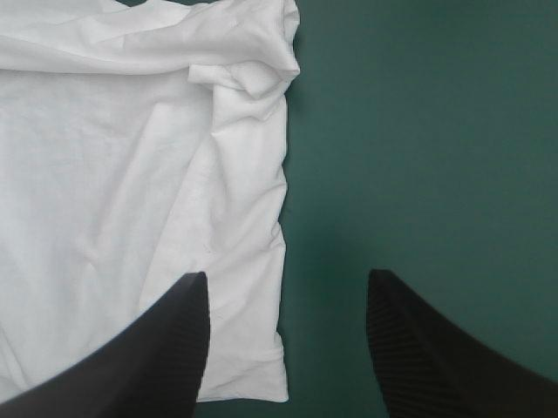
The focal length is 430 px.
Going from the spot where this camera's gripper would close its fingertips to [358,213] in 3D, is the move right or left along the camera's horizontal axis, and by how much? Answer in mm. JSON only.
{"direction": "right", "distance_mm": 60}

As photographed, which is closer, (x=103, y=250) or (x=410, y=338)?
(x=410, y=338)

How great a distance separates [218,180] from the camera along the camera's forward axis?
12.87 inches

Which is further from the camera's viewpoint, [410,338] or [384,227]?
[384,227]

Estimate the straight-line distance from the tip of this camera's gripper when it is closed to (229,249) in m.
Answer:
0.198

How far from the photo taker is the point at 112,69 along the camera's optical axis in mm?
334

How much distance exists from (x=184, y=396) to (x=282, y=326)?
0.238 metres

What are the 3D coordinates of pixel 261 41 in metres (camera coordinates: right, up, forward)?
(-0.012, 0.100, 0.292)

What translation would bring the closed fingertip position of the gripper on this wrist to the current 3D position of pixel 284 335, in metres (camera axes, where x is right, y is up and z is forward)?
(0.003, -0.079, 0.205)

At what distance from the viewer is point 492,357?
0.250 feet

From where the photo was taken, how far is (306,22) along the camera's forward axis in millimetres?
350

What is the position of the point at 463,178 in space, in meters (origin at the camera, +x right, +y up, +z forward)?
(0.139, 0.008, 0.325)

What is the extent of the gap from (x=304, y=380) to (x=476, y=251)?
0.159 meters

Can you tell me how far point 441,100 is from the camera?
33.3 cm

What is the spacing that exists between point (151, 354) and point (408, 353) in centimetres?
5.0

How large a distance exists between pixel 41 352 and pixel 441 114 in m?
0.363

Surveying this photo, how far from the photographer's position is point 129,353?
7.9 centimetres

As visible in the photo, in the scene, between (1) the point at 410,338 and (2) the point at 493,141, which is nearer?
(1) the point at 410,338

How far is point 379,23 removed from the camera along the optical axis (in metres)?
0.344

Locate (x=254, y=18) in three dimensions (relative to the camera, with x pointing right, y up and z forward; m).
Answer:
(-0.016, 0.116, 0.295)

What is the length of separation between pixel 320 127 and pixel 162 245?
152mm

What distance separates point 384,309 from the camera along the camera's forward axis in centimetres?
10.2

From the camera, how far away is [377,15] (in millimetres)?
345

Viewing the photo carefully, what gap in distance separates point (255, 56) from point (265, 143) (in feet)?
0.205

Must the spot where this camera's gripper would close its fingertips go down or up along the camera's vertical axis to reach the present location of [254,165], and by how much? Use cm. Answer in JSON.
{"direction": "up", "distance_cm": 5.0}
